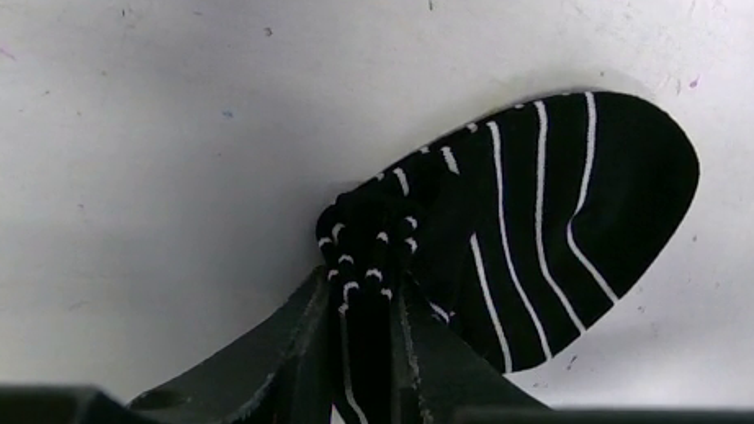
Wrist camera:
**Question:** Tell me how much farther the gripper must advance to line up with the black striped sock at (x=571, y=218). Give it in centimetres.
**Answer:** 2.7 cm

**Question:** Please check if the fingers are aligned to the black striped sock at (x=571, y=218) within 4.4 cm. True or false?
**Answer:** false

